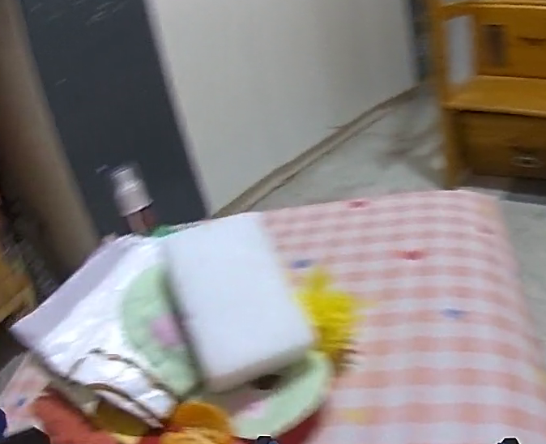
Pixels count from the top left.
Less than 210 cm between the lens and the spot at pixel (220, 117)? Write 1 for yes and 0 for no.
1

Check whether the green paper plate at (292, 401) lies at a greater depth than the bottle at (130, 194). Write 1 for yes and 0 for no.
0

Answer this for the image: the spot at pixel (82, 28) closer to the camera than the pink checked mat at (421, 344)? Write 1 for yes and 0 for no.
0

depth of the white foam block at (239, 311)
28.2 cm

The spot at pixel (325, 161) and the white bag at (87, 335): which is further from the camera?
the spot at pixel (325, 161)

Report the depth value at the spot at pixel (62, 254).
143.7 cm

